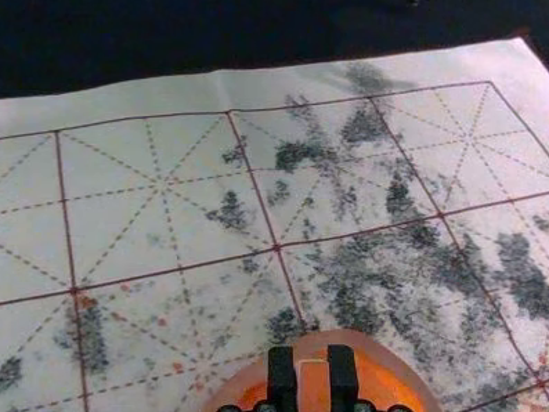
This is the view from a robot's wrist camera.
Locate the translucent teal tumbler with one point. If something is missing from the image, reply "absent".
absent
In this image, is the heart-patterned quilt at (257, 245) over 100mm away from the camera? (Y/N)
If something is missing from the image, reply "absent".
absent
